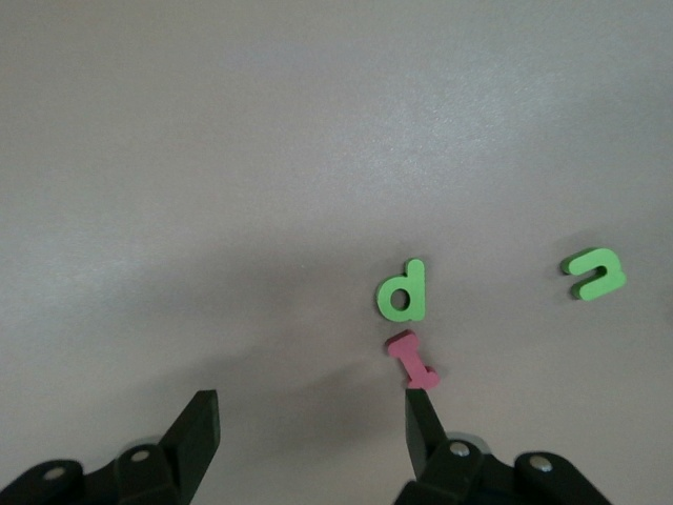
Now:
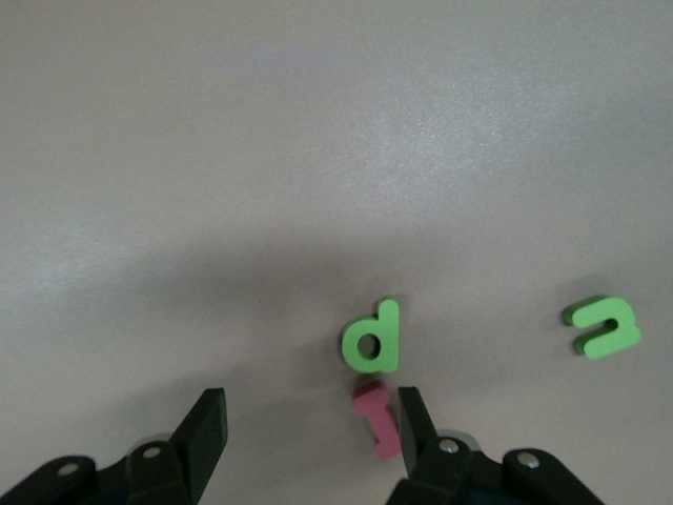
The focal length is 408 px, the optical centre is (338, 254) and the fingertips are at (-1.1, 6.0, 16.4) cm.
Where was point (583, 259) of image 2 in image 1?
[576, 218]
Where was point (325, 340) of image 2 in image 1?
[362, 296]
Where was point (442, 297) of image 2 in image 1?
[459, 255]
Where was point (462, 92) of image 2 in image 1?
[468, 82]
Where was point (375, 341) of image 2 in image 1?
[405, 295]
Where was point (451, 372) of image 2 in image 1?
[470, 320]
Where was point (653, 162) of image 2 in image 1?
[631, 134]
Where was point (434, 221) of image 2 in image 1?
[450, 192]
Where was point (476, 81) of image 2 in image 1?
[480, 73]
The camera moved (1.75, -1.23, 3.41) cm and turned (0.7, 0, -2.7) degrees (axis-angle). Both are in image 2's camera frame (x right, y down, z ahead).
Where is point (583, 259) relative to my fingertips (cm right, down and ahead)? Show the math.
Match in image 1: (576, 218)
Lens distortion: small
With the camera's turn undone = (576, 218) rotated by (-0.7, 0, 2.7) degrees = (577, 234)
Parallax in y = 234 - 259 = -25 px
Pixels from centre = 234 - 254 = -20 px
Depth = (focal length * move down - pixels from centre * move ahead) / parallax = (408 * (-1.23) - (-20) * 3.41) / (-25) = (-501.84 - (-68.2)) / (-25) = -433.64 / (-25) = 17.3 cm
Right of the camera = (x - centre x) * depth / focal length = (583 - 338) * 17.3 / 408 = 10.4 cm
Down from the camera = (y - centre y) * depth / focal length = (259 - 254) * 17.3 / 408 = 0.2 cm
From the fingertips = (right, down, depth) - fingertips = (10.4, 0.2, 17.3) - (-1.1, 6.0, 16.4) = (11.5, -5.8, 0.9) cm
Between the fingers? no
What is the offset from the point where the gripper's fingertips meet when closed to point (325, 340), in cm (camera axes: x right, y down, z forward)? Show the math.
Match in image 1: (362, 296)
Lens distortion: small
With the camera's turn undone = (362, 296) rotated by (-0.7, 0, 2.7) degrees = (360, 302)
Parallax in y = 302 - 340 = -38 px
Pixels from centre = 302 - 254 = 48 px
Depth = (focal length * move down - pixels from centre * move ahead) / parallax = (408 * (-1.23) - 48 * 3.41) / (-38) = (-501.84 - 163.68) / (-38) = -665.52 / (-38) = 17.5 cm
Right of the camera = (x - centre x) * depth / focal length = (325 - 338) * 17.5 / 408 = -0.6 cm
Down from the camera = (y - centre y) * depth / focal length = (340 - 254) * 17.5 / 408 = 3.7 cm
From the fingertips = (right, down, depth) - fingertips = (-0.6, 3.7, 17.5) - (-1.1, 6.0, 16.4) = (0.5, -2.3, 1.1) cm
Between the fingers? no
